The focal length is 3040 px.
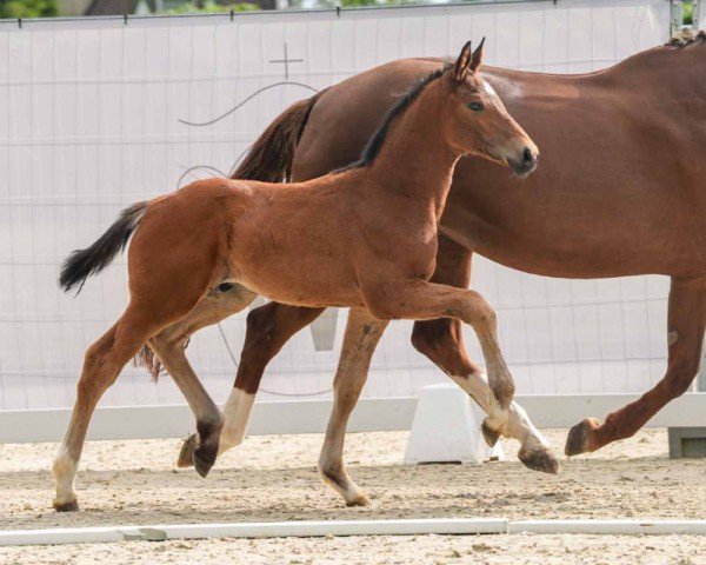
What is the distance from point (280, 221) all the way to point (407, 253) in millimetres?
579

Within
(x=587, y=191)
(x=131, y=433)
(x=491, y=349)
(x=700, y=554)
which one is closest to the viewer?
(x=700, y=554)

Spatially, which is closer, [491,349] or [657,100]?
[491,349]

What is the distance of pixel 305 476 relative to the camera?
1539 cm

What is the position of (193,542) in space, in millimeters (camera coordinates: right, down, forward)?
(-540, 878, 10273)

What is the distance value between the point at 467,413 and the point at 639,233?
2.84m

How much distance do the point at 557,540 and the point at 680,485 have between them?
356 centimetres

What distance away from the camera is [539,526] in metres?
10.3

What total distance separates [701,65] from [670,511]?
3.05 m

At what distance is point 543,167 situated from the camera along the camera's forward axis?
13352 millimetres

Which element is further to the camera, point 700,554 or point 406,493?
point 406,493

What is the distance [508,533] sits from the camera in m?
10.3

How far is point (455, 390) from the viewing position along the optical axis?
52.9 feet

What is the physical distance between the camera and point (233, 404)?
13.4 meters

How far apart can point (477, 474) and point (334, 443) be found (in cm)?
241

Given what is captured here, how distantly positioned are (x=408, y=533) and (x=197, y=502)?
2990 millimetres

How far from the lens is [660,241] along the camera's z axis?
13.6 metres

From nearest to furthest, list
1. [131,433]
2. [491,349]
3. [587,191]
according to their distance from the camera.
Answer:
[491,349] < [587,191] < [131,433]

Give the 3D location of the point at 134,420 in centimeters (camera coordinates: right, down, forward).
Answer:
(-122, 77, 1692)

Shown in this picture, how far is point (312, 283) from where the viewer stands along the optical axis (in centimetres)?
1180

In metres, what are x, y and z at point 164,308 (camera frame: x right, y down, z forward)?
(-0.74, 0.10, 11.92)

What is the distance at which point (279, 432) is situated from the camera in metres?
16.9
